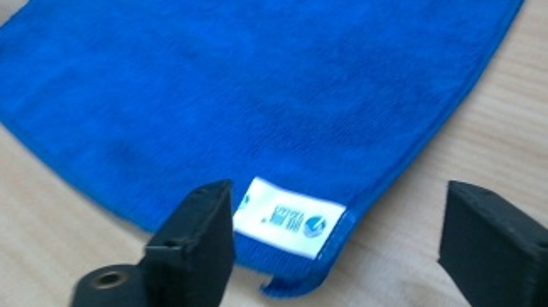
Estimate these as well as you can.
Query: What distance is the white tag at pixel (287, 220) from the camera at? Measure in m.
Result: The camera is 0.136 metres from the white tag at pixel (287, 220).
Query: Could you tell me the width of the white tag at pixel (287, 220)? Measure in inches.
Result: Best guess: 0.8 inches.
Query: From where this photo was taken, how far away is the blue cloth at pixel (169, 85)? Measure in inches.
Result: Looks like 8.4 inches.
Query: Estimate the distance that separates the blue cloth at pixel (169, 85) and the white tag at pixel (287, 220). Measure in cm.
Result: It comes to 12.7 centimetres.
